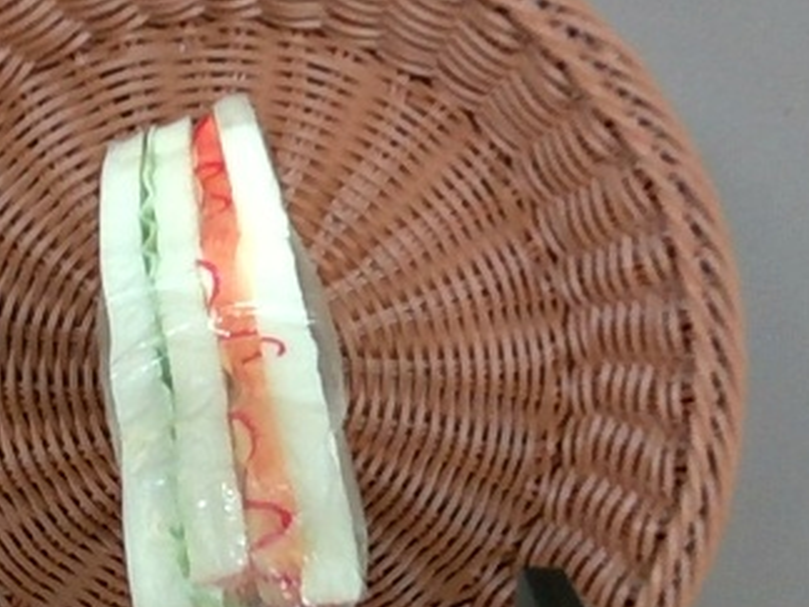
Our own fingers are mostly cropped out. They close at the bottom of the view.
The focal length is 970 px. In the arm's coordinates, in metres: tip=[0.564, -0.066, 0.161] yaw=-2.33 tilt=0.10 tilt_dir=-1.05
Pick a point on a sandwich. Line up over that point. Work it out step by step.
Sandwich: pixel (215, 385)
Spot straight below the gripper: (244, 512)
Offset right in the picture ≈ -0.006 m
Offset up in the picture ≈ 0.026 m
Picture right, in the arm's axes = (cos(yaw), sin(yaw)) = (cos(-2.33), sin(-2.33)) = (-0.688, -0.725)
Picture up, in the arm's axes = (-sin(yaw), cos(yaw)) = (0.725, -0.688)
Move = offset right · picture right + offset up · picture up = -0.006 · (-0.688, -0.725) + 0.026 · (0.725, -0.688) = (0.023, -0.014) m
New position = tip + move = (0.564, -0.066) + (0.023, -0.014) = (0.587, -0.080) m
Length of the move = √(0.023² + (-0.014)²) = 0.027 m
Lined up to begin with (within 0.02 m)? 0.027 ≥ 0.02, so no
